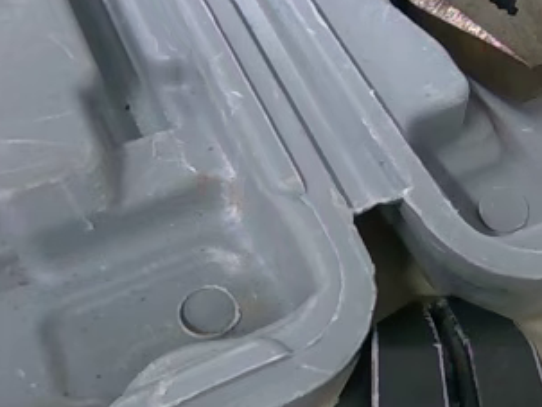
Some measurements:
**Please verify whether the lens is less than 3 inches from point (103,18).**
No

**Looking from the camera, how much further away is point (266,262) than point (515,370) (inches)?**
1.0

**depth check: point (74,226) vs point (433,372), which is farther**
point (74,226)

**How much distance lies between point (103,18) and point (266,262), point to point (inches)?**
2.1

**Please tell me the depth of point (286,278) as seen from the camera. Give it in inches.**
3.8

